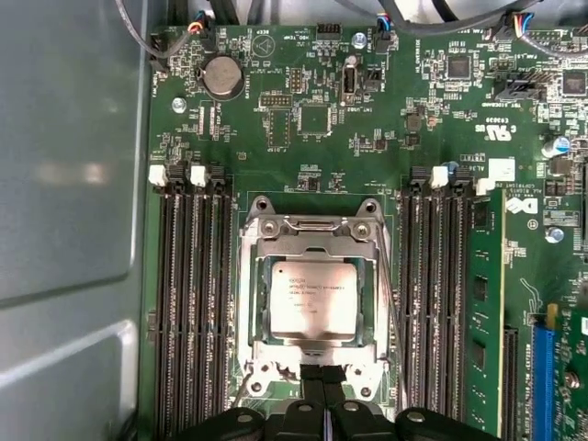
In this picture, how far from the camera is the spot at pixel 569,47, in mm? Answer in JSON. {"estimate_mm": 185}
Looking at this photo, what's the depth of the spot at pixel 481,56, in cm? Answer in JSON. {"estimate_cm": 18.7}
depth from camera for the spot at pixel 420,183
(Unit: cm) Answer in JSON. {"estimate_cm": 17.0}
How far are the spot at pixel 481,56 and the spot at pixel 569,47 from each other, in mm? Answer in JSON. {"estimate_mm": 44}
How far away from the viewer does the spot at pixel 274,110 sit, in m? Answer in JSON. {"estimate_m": 0.191}
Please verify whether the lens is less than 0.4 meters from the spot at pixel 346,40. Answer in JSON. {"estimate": true}
